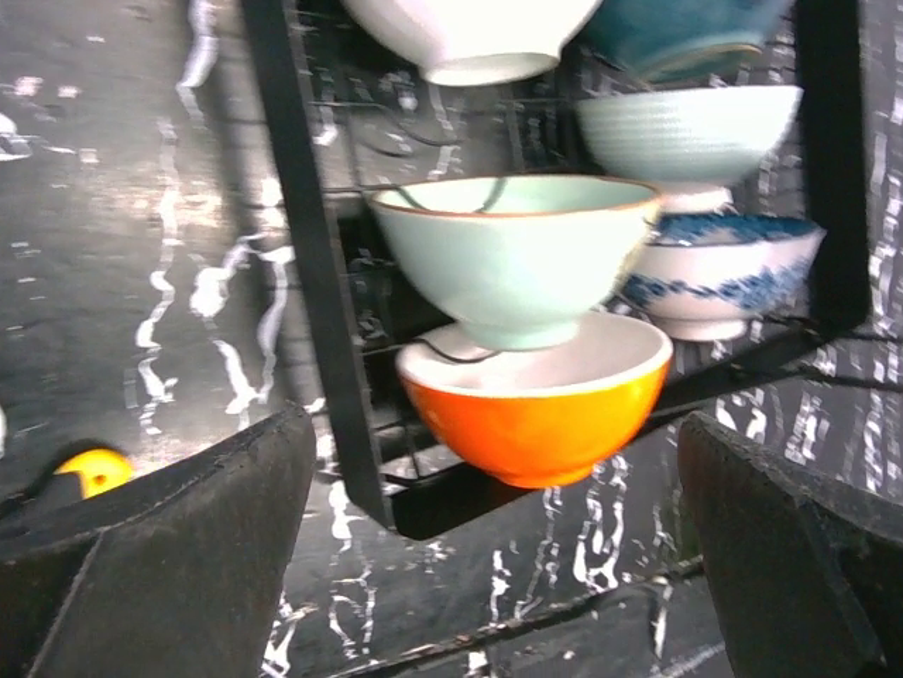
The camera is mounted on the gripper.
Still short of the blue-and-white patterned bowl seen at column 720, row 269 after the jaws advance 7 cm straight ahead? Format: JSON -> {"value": true}
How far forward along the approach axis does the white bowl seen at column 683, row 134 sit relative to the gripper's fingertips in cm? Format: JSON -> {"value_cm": 17.1}
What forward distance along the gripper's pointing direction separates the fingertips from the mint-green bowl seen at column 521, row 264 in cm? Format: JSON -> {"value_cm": 7.4}
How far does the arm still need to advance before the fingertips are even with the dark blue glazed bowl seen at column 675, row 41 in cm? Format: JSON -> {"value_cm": 20.3}
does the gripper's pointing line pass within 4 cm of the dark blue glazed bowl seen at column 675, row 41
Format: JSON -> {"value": false}
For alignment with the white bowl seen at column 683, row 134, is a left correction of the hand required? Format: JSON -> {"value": false}
